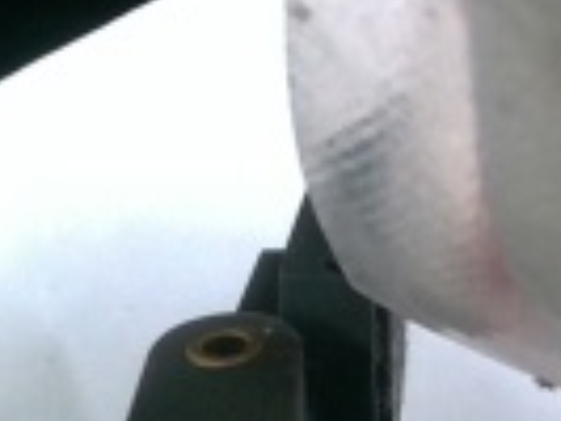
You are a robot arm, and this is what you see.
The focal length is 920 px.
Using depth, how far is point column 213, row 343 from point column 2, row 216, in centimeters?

26.1 centimeters.

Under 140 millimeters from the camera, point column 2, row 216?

No.

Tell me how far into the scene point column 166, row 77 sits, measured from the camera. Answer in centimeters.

34.8 centimeters.

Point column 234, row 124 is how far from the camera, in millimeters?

320 millimeters.

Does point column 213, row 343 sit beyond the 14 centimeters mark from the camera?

No.

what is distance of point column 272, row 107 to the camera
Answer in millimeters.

317 millimeters.

